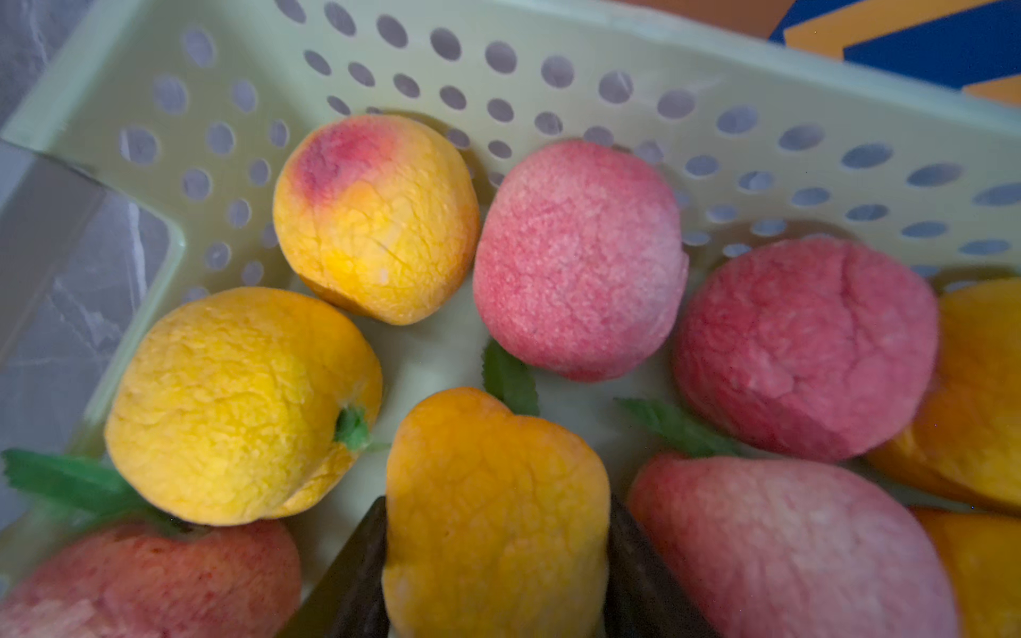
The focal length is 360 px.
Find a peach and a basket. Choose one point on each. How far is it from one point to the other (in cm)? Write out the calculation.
Peach: at (579, 260), depth ~ 9.1 cm
Basket: at (175, 102), depth ~ 9.6 cm
Gap across the image ~ 11.5 cm
Depth gap = 9.6 - 9.1 = 0.5 cm
Straight-line distance = sqrt(gap across the image**2 + depth gap**2) = sqrt(11.5**2 + 0.5**2) = 11.5 cm
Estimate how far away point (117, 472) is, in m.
0.092
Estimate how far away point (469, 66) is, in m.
0.097
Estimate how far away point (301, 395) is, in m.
0.091
